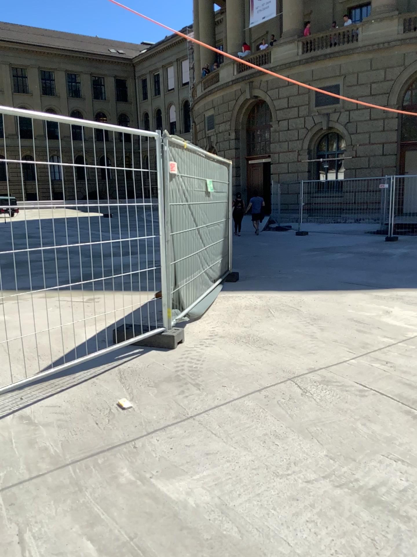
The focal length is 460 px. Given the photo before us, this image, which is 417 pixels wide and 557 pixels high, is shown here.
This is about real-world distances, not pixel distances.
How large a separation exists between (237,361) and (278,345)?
57 cm

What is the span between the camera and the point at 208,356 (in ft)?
13.5

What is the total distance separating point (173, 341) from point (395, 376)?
2009 millimetres

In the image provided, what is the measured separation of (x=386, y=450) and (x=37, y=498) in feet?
6.12

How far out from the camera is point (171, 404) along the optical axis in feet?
10.5

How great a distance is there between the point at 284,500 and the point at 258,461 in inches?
13.4

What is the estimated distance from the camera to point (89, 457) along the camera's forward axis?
2588mm

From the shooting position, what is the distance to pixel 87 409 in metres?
3.15

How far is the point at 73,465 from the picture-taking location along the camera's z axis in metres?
2.51

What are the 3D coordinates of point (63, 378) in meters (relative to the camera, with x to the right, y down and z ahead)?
(-1.17, 0.81, 3.69)

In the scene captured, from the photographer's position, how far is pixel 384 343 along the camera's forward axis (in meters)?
4.40

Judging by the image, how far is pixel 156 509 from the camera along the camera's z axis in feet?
7.07

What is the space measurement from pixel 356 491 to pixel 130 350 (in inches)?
98.2

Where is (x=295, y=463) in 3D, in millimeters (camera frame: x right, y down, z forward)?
(463, 1004, 2486)

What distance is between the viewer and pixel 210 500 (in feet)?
7.25

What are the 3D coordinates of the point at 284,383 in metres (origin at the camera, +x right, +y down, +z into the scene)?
(0.57, 0.81, 3.52)

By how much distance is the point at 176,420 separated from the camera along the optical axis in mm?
2994
